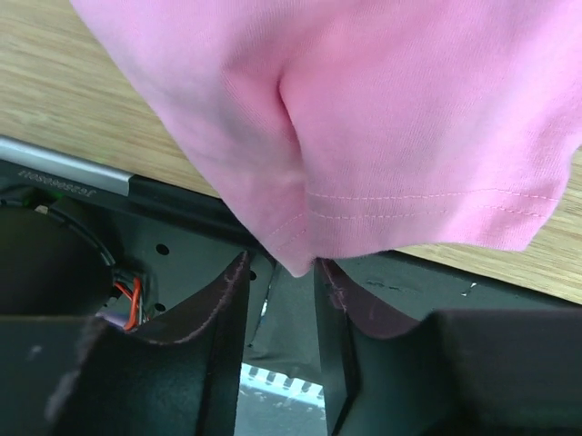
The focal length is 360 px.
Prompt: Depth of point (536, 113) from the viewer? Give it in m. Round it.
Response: 0.11 metres, roughly.

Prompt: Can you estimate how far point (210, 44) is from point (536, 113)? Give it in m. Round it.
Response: roughly 0.10 metres

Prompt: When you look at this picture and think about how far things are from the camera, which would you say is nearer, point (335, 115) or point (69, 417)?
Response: Point (69, 417), by the look of it.

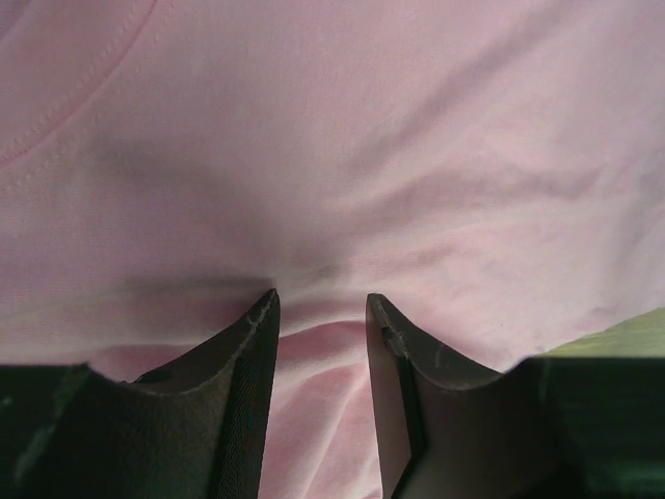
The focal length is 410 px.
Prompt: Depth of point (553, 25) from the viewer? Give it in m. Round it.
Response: 0.16 metres, roughly.

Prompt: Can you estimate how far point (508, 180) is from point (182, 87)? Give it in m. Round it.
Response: roughly 0.15 metres

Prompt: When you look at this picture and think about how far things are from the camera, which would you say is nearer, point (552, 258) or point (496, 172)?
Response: Point (496, 172), by the look of it.

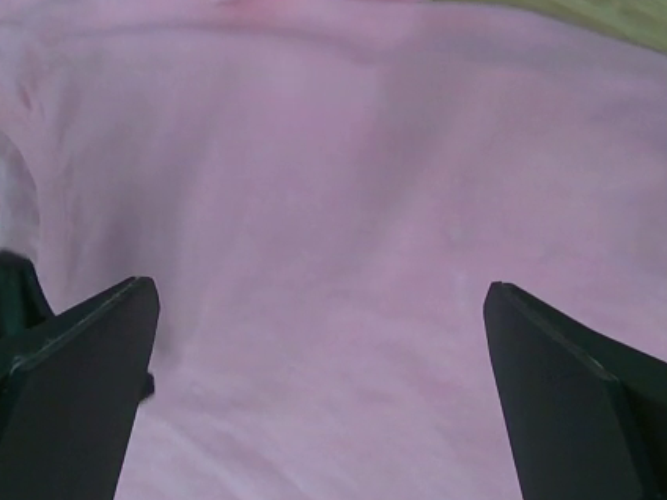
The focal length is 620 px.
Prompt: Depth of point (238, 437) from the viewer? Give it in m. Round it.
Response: 0.35 metres, roughly.

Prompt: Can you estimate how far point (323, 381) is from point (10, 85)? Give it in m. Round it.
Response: roughly 0.25 metres

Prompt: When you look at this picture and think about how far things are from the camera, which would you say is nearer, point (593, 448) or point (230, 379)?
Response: Point (593, 448), by the look of it.

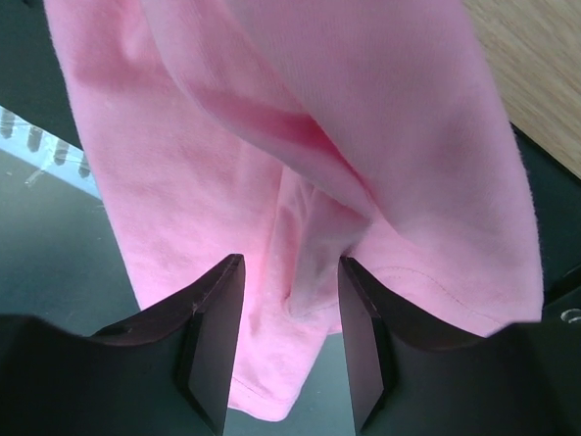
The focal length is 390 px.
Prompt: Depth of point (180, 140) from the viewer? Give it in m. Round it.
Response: 0.15 metres, roughly.

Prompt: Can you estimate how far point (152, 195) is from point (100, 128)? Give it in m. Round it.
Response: roughly 0.03 metres

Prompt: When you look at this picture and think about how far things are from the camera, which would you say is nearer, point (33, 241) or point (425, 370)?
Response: Point (425, 370), by the look of it.

